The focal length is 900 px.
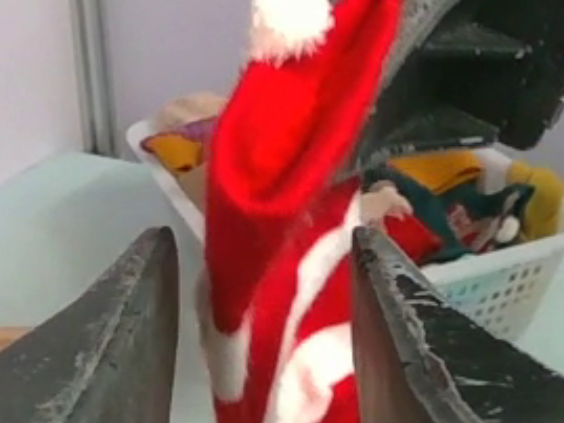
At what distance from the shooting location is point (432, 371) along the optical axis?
0.288 feet

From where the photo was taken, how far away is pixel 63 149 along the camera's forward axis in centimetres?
103.0

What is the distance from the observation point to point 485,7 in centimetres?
20.7

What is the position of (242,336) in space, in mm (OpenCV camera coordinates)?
(-6, 18, 130)

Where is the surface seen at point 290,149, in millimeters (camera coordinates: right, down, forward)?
(1, -9, 129)

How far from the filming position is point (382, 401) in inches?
3.99

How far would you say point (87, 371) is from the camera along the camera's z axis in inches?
3.45

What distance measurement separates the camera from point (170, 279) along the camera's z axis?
128 mm

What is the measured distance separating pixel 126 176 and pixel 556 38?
78.4cm

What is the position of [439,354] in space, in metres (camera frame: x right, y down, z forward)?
(0.016, 0.014, 0.093)

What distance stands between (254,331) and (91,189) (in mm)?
824

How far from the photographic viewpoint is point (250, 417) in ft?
0.460

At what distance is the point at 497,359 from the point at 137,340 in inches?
1.48

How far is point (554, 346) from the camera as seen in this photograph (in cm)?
68.5

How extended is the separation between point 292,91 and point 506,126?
10.2 cm

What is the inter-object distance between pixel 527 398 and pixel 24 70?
0.925 metres

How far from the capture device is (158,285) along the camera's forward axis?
0.387 feet
